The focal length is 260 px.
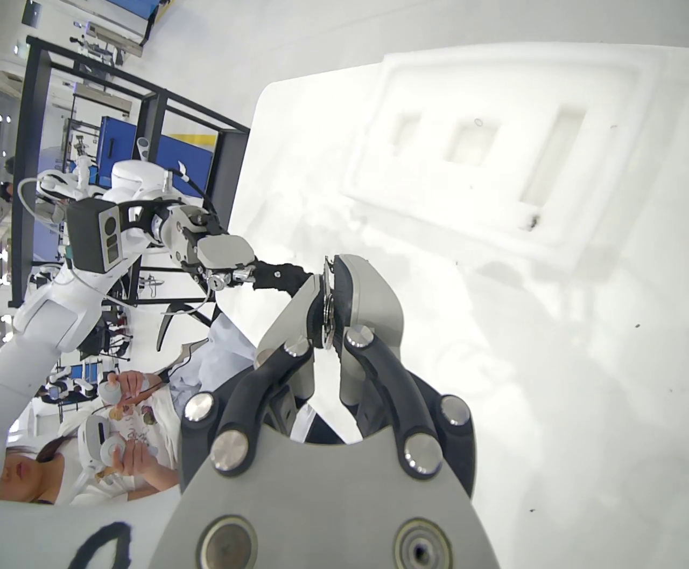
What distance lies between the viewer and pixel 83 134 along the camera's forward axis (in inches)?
135.88

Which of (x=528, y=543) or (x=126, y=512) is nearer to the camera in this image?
(x=528, y=543)

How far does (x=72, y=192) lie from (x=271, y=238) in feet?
9.251

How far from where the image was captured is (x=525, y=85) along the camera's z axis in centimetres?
25.1

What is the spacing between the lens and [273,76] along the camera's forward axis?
5.151 feet

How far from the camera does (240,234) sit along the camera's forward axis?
67.0cm

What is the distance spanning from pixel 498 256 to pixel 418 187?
128mm

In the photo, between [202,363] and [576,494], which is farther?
[202,363]

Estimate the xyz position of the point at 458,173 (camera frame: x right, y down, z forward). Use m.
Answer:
(0.145, -0.122, 0.297)

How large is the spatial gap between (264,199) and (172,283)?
8.693 ft

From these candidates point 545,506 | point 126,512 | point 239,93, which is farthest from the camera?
point 239,93

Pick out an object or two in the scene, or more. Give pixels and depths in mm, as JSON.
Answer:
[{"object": "keyhole", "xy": [215, 280], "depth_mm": 265}]

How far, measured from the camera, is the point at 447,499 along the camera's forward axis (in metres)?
0.051

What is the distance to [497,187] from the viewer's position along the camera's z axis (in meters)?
0.270

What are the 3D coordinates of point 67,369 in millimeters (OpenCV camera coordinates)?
(-4610, 1590, 4146)

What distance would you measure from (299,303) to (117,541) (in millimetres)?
463

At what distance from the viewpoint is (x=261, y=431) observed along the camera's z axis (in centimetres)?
6.3

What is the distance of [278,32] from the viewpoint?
5.169 feet
